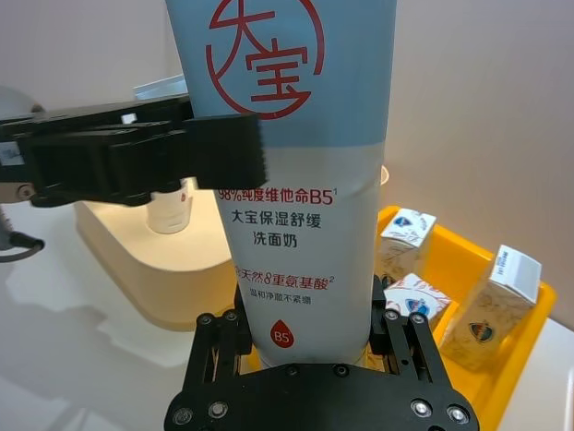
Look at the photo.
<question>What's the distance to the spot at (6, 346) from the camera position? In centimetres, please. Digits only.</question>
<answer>30</answer>
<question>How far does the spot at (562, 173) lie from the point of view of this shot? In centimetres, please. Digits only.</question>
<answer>35</answer>
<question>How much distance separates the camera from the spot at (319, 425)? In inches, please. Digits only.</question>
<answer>4</answer>
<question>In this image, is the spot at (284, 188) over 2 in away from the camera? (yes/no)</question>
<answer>yes</answer>
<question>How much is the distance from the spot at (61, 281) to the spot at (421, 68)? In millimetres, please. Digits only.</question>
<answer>450</answer>
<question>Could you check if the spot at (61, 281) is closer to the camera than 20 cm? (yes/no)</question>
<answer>no</answer>
